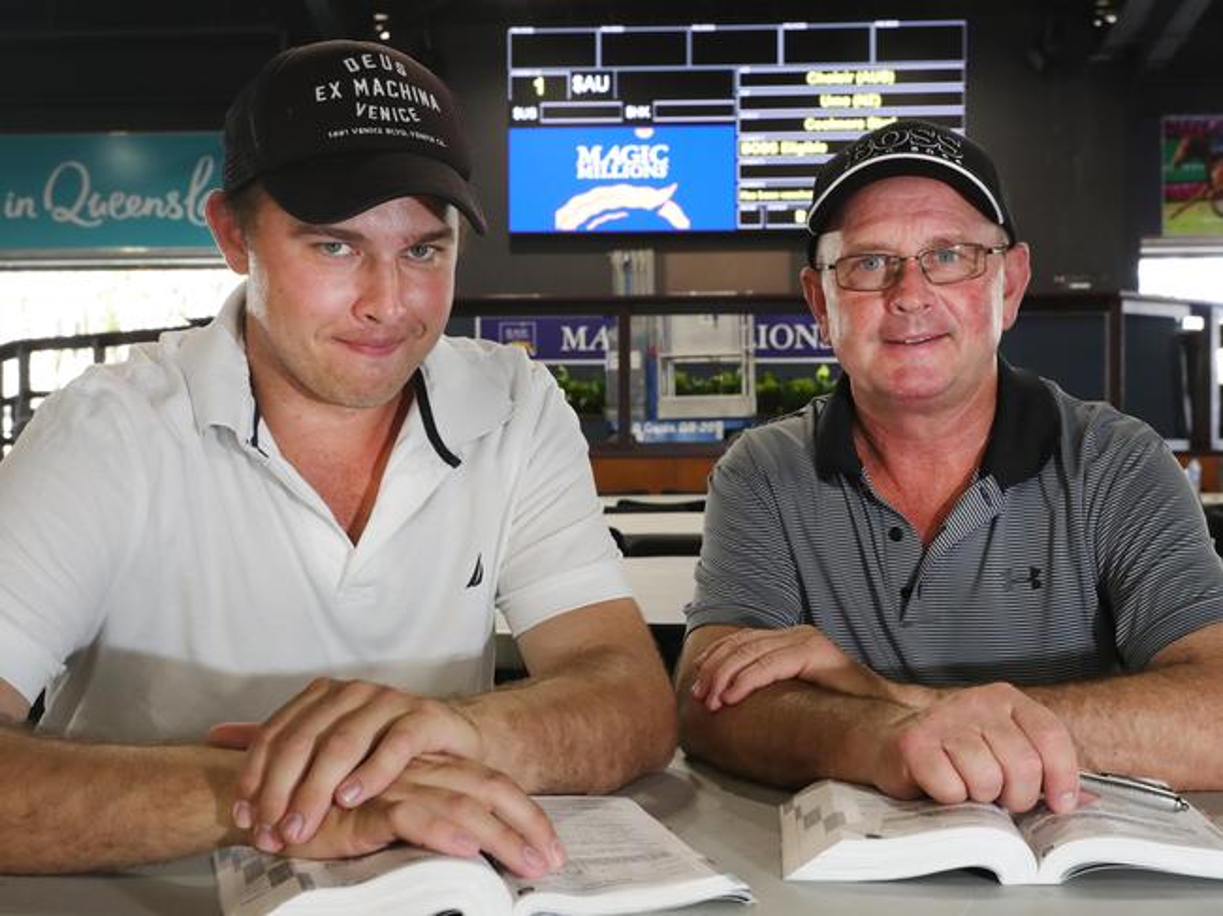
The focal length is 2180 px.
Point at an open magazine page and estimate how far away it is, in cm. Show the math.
Position in the image: (894, 837)
Opposite edges: (781, 830), (1026, 847)
Apparent size = √((1026 - 781)² + (847 - 830)²) = 246 px
Actual size ≈ 16.2 cm
Distance = focal length · actual size / apparent size = 2180 · 16.2 / 246 = 143.6 cm
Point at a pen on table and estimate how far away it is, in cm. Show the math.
Position in the image: (1133, 790)
Opposite edges: (1079, 775), (1188, 804)
Apparent size = √((1188 - 1079)² + (804 - 775)²) = 113 px
Actual size ≈ 8.0 cm
Distance = focal length · actual size / apparent size = 2180 · 8.0 / 113 = 154.3 cm
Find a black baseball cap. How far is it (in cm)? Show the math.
Position in the image: (349, 132)
Opposite edges: (226, 117), (467, 147)
Apparent size = √((467 - 226)² + (147 - 117)²) = 243 px
Actual size ≈ 20.0 cm
Distance = focal length · actual size / apparent size = 2180 · 20.0 / 243 = 179.4 cm
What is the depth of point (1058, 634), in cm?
194.0
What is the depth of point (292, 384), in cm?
186.6
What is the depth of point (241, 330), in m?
1.912
